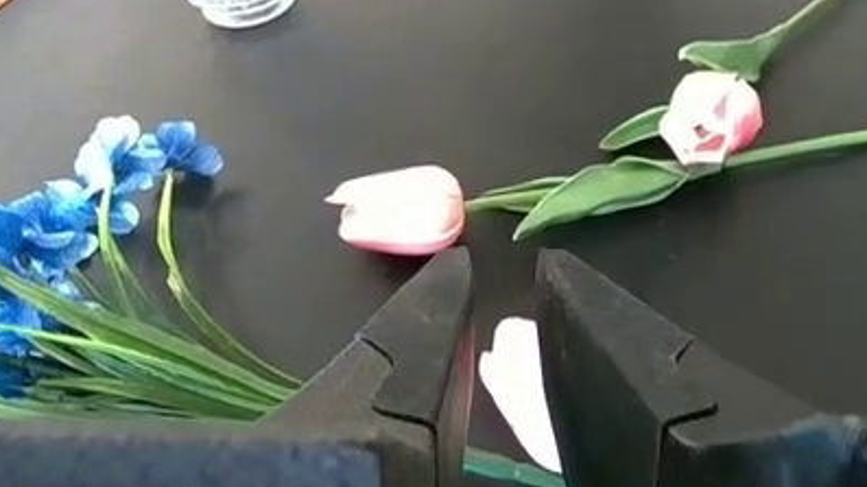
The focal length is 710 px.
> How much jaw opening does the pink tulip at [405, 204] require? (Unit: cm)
3.0 centimetres
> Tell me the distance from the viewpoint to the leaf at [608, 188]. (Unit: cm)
26.2 centimetres
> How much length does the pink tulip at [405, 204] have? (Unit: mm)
45 millimetres
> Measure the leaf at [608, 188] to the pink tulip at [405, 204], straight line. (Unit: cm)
7.5 centimetres
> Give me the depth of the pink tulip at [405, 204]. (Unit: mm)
252 millimetres
